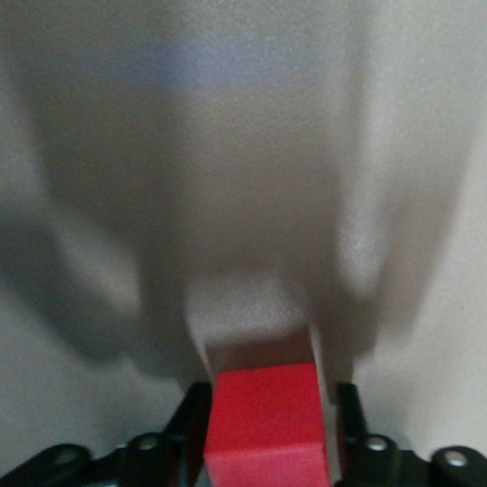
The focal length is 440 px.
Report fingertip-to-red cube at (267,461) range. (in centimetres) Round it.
4 cm

